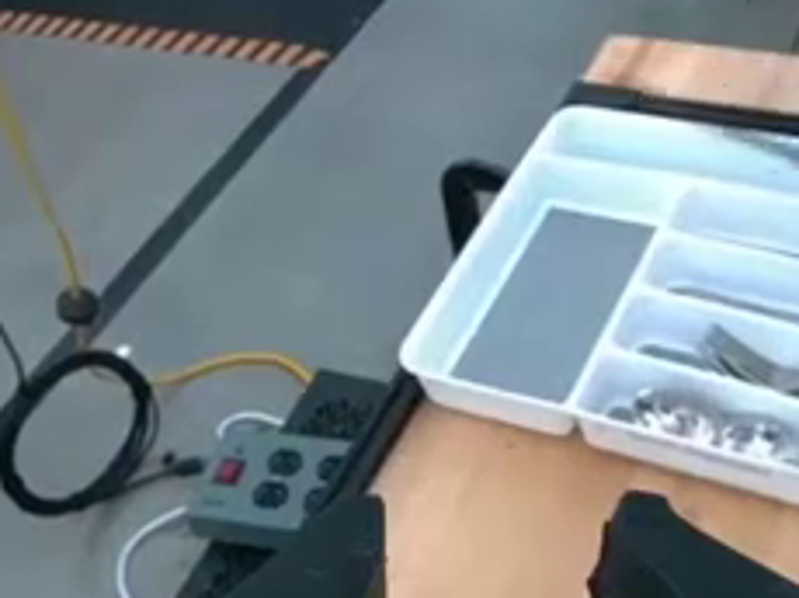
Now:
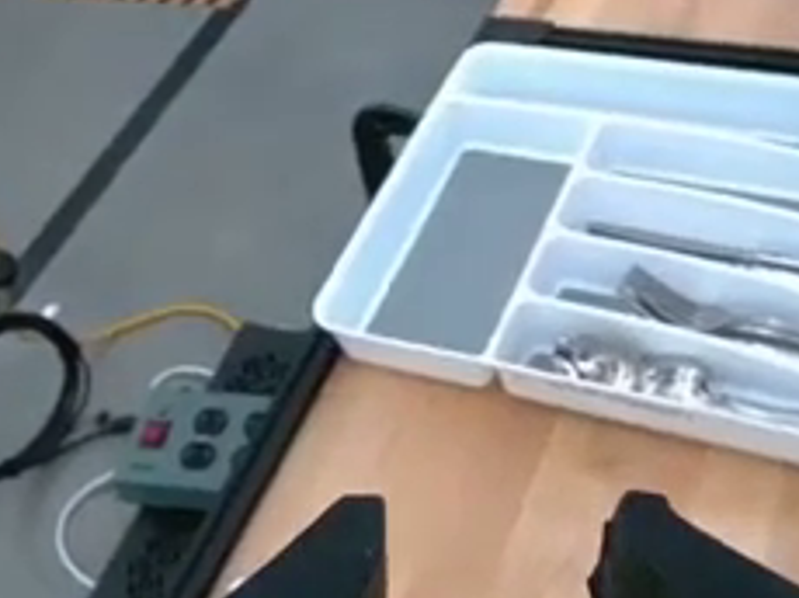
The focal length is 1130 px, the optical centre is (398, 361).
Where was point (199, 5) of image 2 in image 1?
[283, 64]
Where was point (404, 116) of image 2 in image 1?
[493, 173]
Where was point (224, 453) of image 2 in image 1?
[297, 494]
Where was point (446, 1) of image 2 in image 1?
[527, 68]
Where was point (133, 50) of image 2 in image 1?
[218, 104]
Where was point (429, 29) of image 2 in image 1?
[510, 94]
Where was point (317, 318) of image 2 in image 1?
[403, 360]
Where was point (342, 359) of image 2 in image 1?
[424, 404]
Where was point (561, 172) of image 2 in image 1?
[645, 232]
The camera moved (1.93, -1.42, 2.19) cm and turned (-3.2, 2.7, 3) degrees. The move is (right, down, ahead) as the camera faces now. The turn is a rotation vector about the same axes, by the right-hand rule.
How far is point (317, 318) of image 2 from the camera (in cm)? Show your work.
Match in image 1: (403, 360)
Lens distortion: small
Without the rotation = (403, 360) rotated by (3.2, -2.7, -3) degrees = (348, 298)
Shift in x = 348 - 317 = 31 px
Pixels from centre = 348 - 398 = -50 px
Depth = (focal length × move right - pixels from centre × move ahead) / shift = (1130 × 1.93 - (-50) × 2.19) / 31 = (2180.9 - (-109.5)) / 31 = 2290.4 / 31 = 73.9 cm
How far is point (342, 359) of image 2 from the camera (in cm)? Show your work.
Match in image 1: (424, 404)
Lens distortion: small
Without the rotation = (424, 404) rotated by (3.2, -2.7, -3) degrees = (371, 341)
Shift in x = 371 - 342 = 29 px
Pixels from centre = 371 - 398 = -27 px
Depth = (focal length × move right - pixels from centre × move ahead) / shift = (1130 × 1.93 - (-27) × 2.19) / 29 = (2180.9 - (-59.13)) / 29 = 2240.03 / 29 = 77.2 cm
